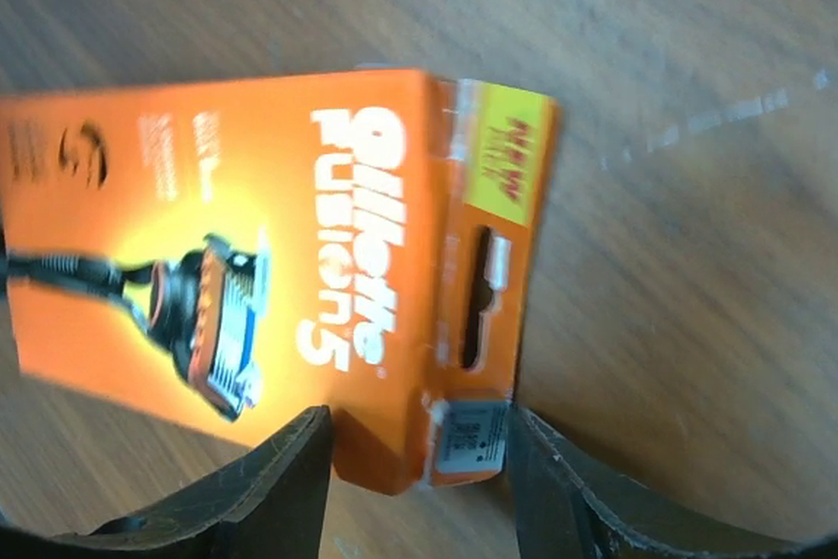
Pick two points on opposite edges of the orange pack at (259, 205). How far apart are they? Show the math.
Real span ≈ 10.1 cm
Edge pixels: (223, 437), (280, 78)
Span in the image = √((280 − 223)² + (437 − 78)²) = 363 px
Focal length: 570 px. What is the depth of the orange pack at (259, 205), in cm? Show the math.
Depth = focal length × real span ÷ span in the image = 570 × 10.1 ÷ 363 = 15.9 cm
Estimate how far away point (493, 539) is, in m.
0.163
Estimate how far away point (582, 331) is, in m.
0.141
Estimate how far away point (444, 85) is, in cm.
12.7
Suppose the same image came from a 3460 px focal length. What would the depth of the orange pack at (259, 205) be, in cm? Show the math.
Depth = focal length × real span ÷ span in the image = 3460 × 10.1 ÷ 363 = 96.3 cm
